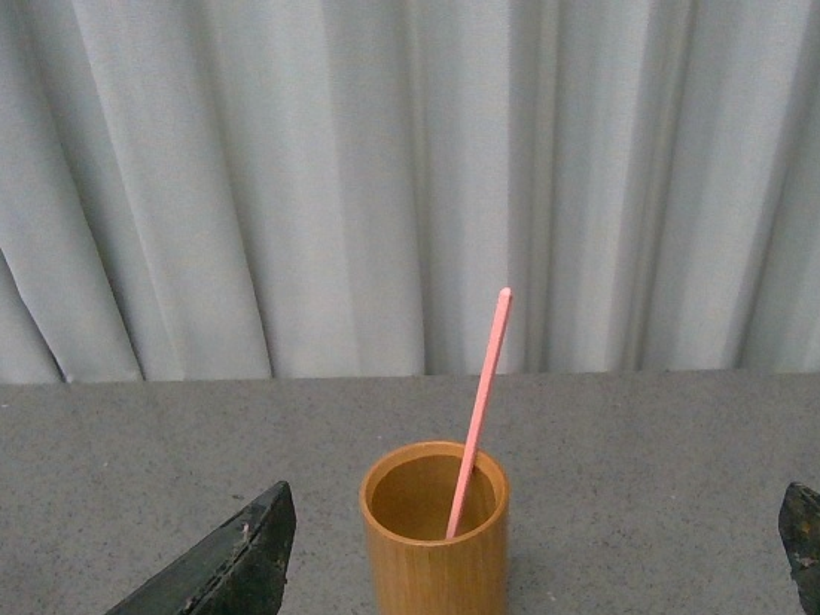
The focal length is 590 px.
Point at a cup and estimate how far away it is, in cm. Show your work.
Location: (438, 584)
Opposite edges: (371, 565), (506, 565)
Size in pixels = 506 − 371 = 135 px
Physical size ≈ 7.3 cm
Distance from the camera = focal length × physical size ÷ size in pixels = 590 × 7.3 ÷ 135 = 31.9 cm
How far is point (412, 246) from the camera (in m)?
0.604
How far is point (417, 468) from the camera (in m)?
0.353
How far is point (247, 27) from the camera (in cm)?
49.5
